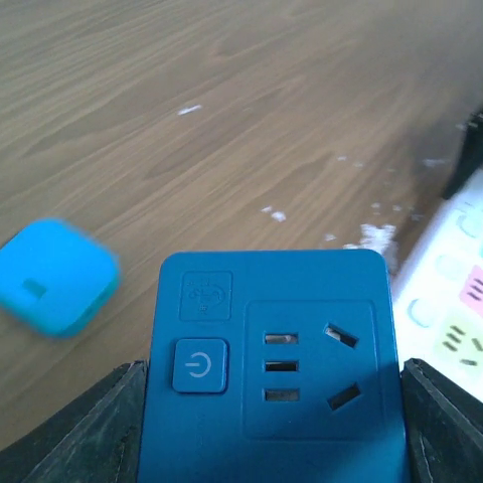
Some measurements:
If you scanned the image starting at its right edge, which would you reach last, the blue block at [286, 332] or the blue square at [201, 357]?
the blue square
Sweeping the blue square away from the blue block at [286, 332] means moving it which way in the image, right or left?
left
